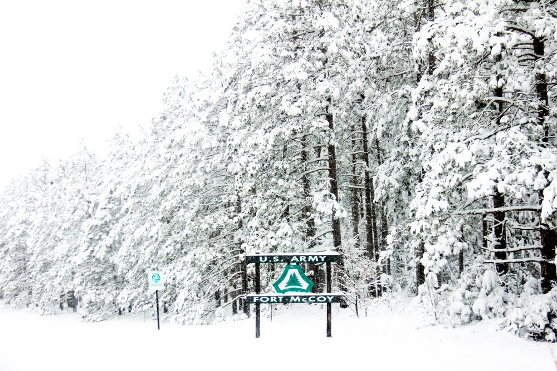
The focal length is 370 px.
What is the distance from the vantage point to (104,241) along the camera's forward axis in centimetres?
2619

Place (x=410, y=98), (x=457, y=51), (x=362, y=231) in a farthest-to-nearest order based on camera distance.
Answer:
(x=362, y=231)
(x=410, y=98)
(x=457, y=51)

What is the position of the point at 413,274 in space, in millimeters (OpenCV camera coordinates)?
(7922, 5248, 22000)

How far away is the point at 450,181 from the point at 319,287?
31.0 feet

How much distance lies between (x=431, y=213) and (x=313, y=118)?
6788 mm

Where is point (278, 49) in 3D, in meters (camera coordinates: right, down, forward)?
(0.01, -5.51, 15.07)

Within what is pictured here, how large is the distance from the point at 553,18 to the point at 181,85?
62.0ft

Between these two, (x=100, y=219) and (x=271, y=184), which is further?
(x=100, y=219)

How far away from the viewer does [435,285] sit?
10617 millimetres

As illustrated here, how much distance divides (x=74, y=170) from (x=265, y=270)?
20.9 meters

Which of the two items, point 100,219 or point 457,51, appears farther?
point 100,219

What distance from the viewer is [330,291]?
30.5ft

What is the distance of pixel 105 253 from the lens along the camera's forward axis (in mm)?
26531

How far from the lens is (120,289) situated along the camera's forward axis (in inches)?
1146

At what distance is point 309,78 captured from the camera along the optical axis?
1494 cm

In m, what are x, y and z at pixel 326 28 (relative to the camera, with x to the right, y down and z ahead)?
(1.72, -5.66, 13.47)

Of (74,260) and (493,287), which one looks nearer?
(493,287)

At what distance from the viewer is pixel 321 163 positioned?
62.0ft

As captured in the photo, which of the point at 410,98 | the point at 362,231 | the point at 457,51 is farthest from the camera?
the point at 362,231

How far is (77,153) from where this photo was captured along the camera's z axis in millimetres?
32531

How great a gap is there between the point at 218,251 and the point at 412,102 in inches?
466

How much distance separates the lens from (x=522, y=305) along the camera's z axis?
8.33m

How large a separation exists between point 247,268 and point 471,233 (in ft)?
32.1
